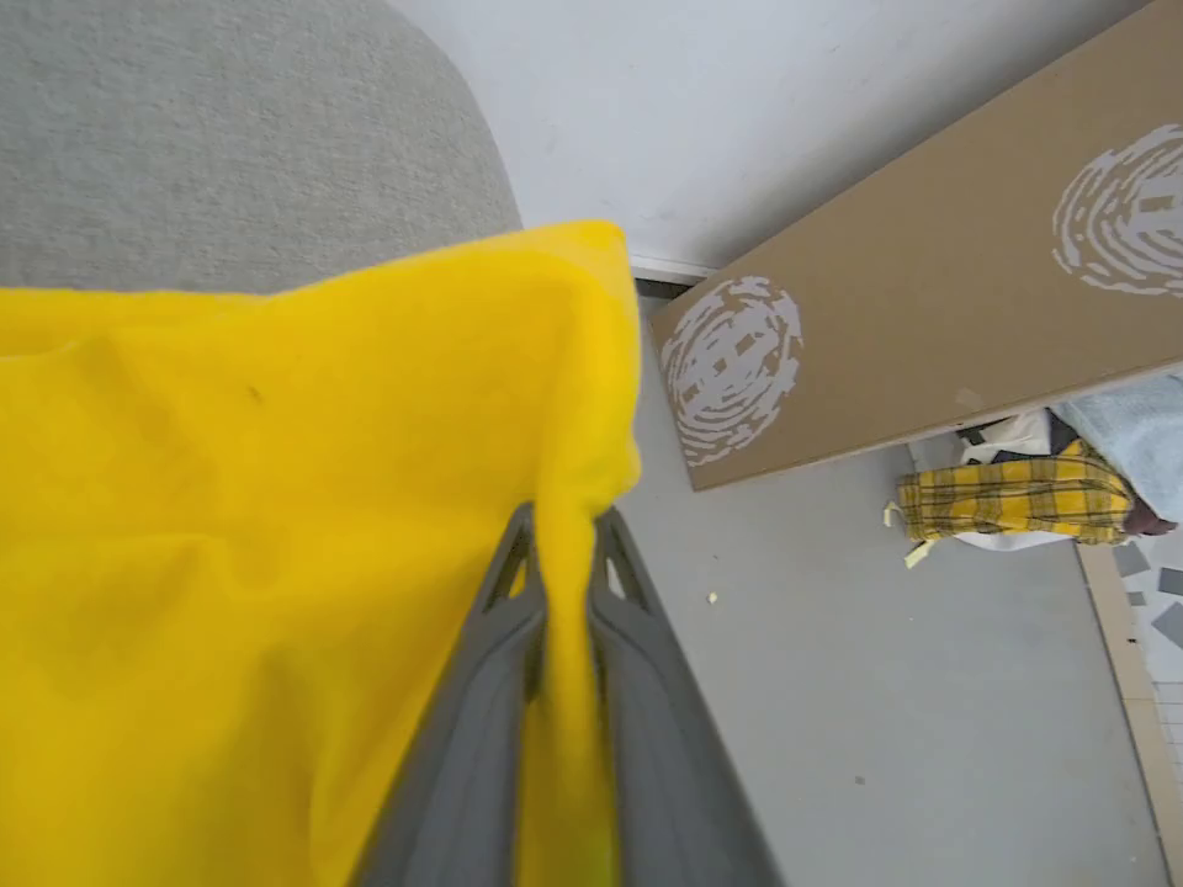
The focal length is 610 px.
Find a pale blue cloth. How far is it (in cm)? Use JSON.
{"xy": [1147, 439], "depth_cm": 83.0}
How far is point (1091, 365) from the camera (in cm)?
43.9
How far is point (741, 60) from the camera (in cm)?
44.9
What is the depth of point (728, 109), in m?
0.500
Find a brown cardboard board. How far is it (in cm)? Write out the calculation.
Pixel: (953, 283)
Edge pixels: (985, 105), (1066, 395)
Apparent span = sqrt((1066 - 985)^2 + (395 - 105)^2) = 301 px
True span ≈ 24.5 cm
Distance = focal length * true span / apparent span = 610 * 24.5 / 301 = 49.7 cm
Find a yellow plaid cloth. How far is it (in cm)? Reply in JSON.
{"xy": [1014, 500], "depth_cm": 87.7}
